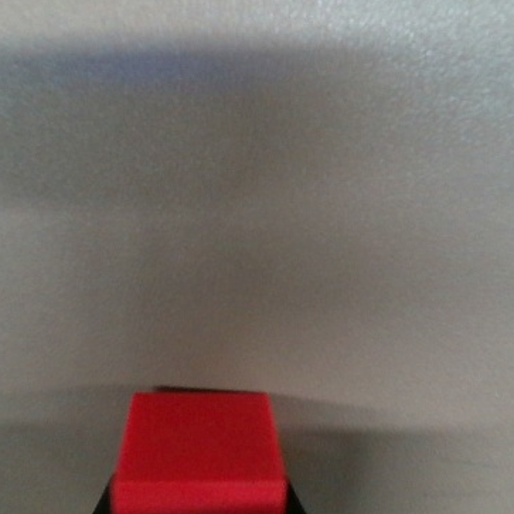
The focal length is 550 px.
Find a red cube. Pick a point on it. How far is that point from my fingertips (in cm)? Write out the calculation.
Where the fingertips would meet: pixel (202, 500), depth ≈ 16.4 cm
Red cube: pixel (198, 482), depth ≈ 11.7 cm
Forward = object depth - fingertip depth = 11.7 - 16.4 = -4.7 cm
Right of the fingertips ≈ 0.2 cm
Down from the fingertips ≈ -2.1 cm
Distance = √(forward² + right² + down²) = √((-4.7)² + 0.2² + (-2.1)²) = 5.2 cm
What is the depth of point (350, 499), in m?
0.15
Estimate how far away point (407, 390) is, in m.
0.14
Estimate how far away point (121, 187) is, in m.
0.13
